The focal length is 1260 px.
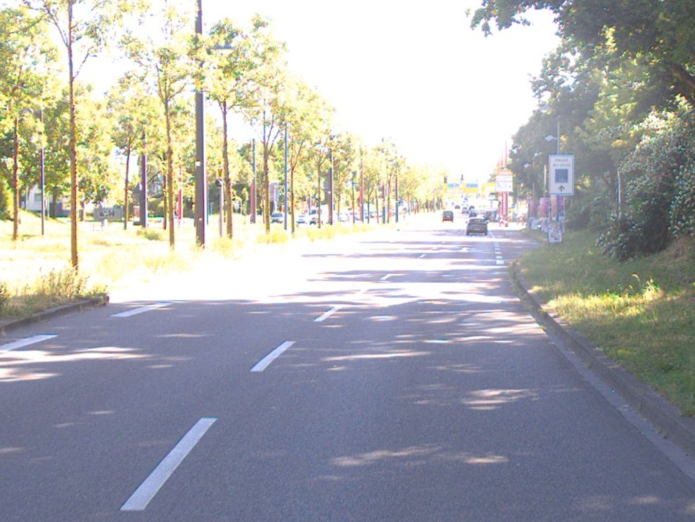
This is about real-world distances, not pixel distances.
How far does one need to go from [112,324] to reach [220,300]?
512 cm

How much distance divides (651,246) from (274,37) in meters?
15.9

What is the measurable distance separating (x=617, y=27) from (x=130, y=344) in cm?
1092

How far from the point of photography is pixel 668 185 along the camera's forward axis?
3261 centimetres

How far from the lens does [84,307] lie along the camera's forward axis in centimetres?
1993

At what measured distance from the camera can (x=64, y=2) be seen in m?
24.5

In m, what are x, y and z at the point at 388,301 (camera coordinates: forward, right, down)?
(22.76, 0.75, 0.70)

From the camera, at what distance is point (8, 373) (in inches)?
491

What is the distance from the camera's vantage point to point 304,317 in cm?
1936

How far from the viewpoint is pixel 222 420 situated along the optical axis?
31.7 ft

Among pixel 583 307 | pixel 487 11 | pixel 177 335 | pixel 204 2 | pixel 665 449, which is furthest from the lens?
pixel 204 2

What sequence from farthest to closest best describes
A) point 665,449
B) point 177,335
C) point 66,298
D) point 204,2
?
point 204,2 > point 66,298 > point 177,335 > point 665,449

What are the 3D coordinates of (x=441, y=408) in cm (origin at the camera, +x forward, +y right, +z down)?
(1020, 76, 114)

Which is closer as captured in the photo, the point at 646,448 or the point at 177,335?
the point at 646,448

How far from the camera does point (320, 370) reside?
41.9 ft

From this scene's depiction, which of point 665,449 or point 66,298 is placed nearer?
point 665,449

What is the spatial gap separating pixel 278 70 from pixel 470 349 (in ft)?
95.0

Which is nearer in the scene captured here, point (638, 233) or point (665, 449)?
point (665, 449)

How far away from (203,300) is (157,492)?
15.7 meters

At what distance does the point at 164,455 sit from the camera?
27.2ft

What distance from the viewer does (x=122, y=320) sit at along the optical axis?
1862 cm

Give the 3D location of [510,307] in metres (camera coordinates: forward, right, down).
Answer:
(21.37, 2.76, 0.75)

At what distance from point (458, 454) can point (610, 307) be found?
1074 centimetres
